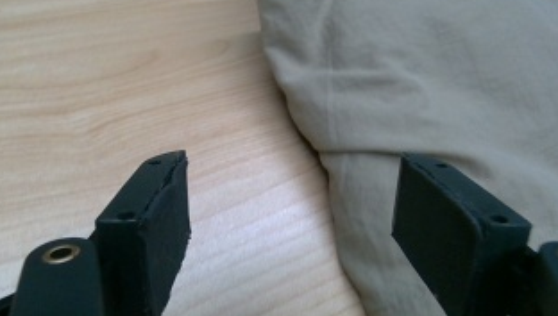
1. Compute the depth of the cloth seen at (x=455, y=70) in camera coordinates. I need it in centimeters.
It's about 18 cm away.
